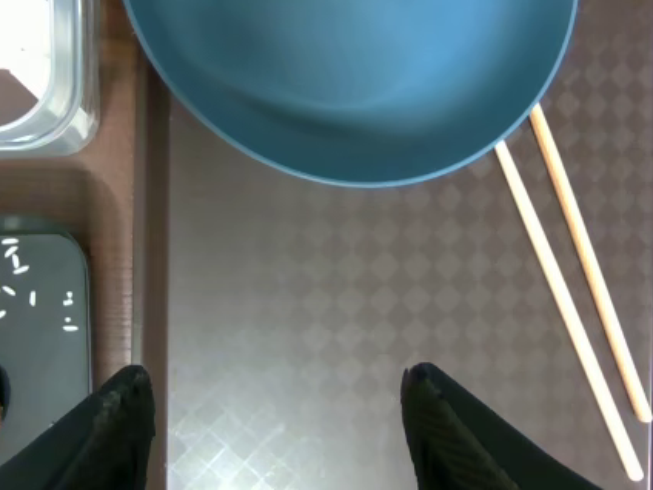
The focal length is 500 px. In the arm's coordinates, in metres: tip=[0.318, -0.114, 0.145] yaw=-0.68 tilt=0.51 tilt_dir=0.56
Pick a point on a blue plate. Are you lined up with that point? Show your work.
Blue plate: pixel (359, 50)
Going straight down, the gripper lands at: (219, 290)
Error right in the picture ~ 0.068 m
Error up in the picture ~ 0.122 m
Picture right, in the arm's axes = (cos(yaw), sin(yaw)) = (cos(-0.68), sin(-0.68)) = (0.778, -0.629)
Picture up, in the arm's axes = (-sin(yaw), cos(yaw)) = (0.629, 0.778)
Move = error right * picture right + error up * picture up = 0.068 * (0.778, -0.629) + 0.122 * (0.629, 0.778) = (0.130, 0.052) m
New position = tip + move = (0.318, -0.114) + (0.130, 0.052) = (0.448, -0.062) m
Distance to move = sqrt(0.130**2 + 0.052**2) = 0.140 m
Lined up (within 0.02 m)? 0.140 >= 0.02, so no
